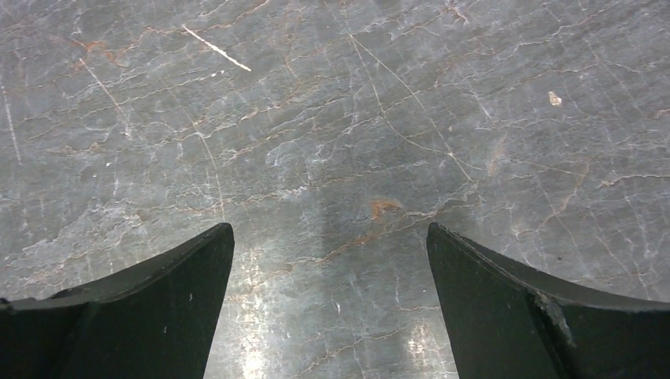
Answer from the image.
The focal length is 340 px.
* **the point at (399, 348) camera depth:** 202mm
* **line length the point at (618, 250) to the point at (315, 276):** 175mm
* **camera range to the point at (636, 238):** 191mm
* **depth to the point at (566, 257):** 195mm
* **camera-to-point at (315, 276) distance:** 215mm
